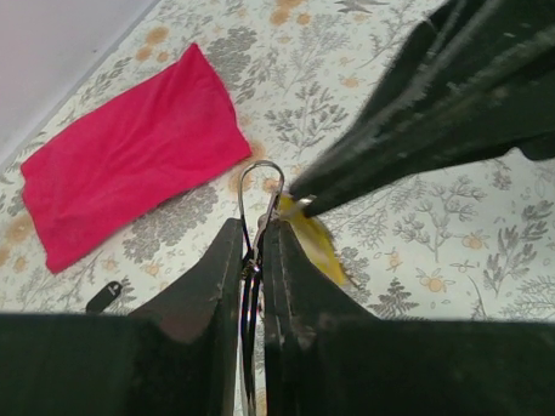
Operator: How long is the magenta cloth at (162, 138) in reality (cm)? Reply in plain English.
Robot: 29 cm end to end.
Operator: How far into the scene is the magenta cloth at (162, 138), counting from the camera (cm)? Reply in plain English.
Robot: It's about 61 cm away.
